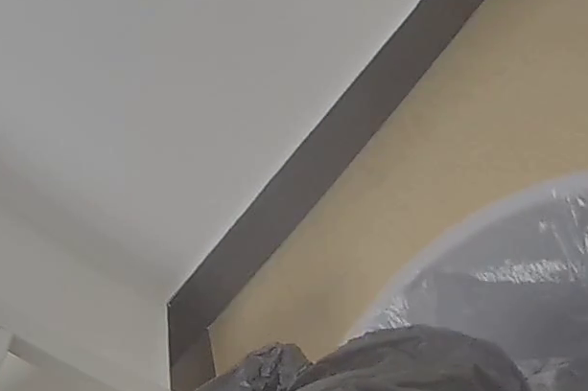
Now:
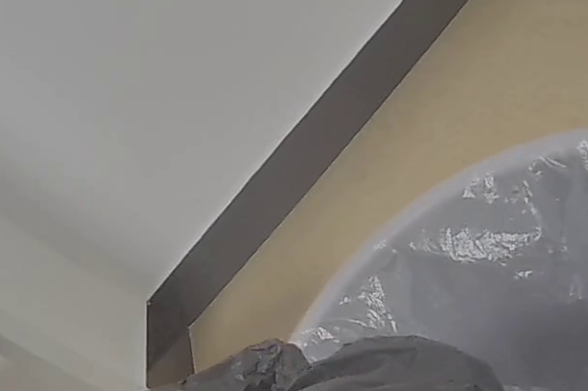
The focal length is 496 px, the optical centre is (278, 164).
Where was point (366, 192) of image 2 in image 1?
[384, 196]
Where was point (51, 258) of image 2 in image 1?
[73, 263]
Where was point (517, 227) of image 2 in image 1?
[547, 257]
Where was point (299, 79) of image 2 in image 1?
[316, 83]
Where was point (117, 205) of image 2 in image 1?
[137, 210]
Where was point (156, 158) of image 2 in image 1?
[176, 164]
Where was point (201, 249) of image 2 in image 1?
[221, 252]
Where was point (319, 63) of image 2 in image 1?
[336, 68]
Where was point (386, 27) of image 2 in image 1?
[401, 31]
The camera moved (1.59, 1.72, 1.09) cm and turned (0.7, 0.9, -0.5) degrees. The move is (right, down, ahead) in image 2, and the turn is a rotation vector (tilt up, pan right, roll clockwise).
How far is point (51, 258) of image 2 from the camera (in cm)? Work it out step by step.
Match in image 1: (73, 263)
Lens distortion: too large to triangulate
Estimated depth ≈ 73.6 cm
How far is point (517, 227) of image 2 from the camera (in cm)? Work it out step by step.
Match in image 1: (547, 257)
Lens distortion: too large to triangulate
Estimated depth ≈ 17.5 cm
